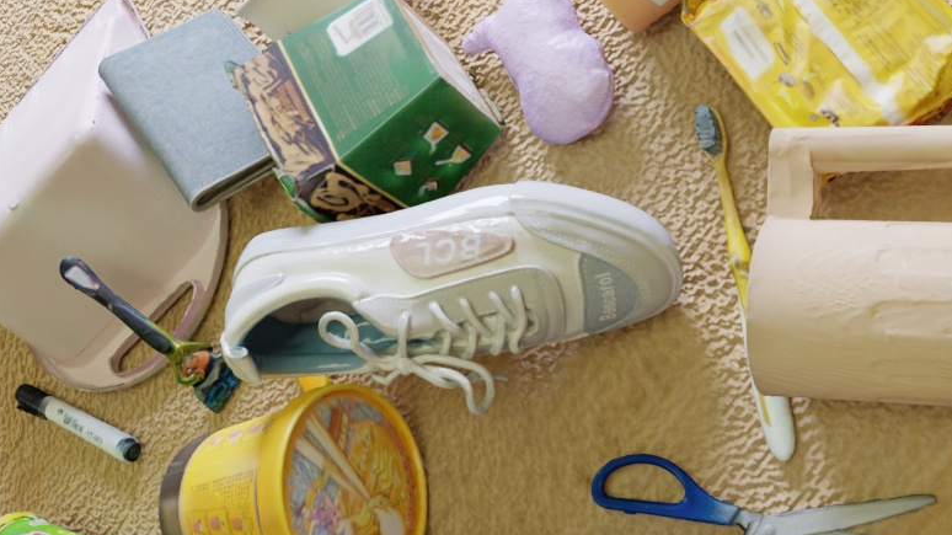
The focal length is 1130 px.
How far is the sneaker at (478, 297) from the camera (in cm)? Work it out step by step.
Edges: (222, 355), (682, 262)
True size across the view ≈ 23.9 cm
Apparent size = √((682 - 222)² + (355 - 262)²) = 469 px
Depth = focal length · true size / apparent size = 1130 · 23.9 / 469 = 57.6 cm
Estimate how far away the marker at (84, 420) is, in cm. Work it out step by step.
Edges: (15, 392), (140, 455)
True size across the view ≈ 10.0 cm
Apparent size = √((140 - 15)² + (455 - 392)²) = 140 px
Depth = focal length · true size / apparent size = 1130 · 10.0 / 140 = 80.7 cm
